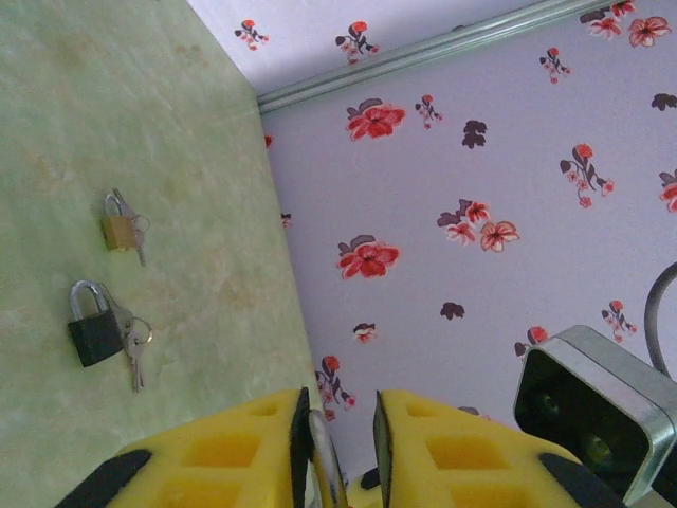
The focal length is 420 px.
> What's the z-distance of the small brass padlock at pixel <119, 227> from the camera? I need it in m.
Maybe 0.301 meters.
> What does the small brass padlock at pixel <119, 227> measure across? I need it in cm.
That'd be about 2.1 centimeters.
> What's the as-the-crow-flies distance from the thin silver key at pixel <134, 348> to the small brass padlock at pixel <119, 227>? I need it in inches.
Estimated: 3.5 inches.
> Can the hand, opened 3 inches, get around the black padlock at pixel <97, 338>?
yes
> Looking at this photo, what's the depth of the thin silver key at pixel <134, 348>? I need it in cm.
Depth: 29.6 centimeters.
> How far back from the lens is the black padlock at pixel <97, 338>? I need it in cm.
That's 25.1 centimeters.
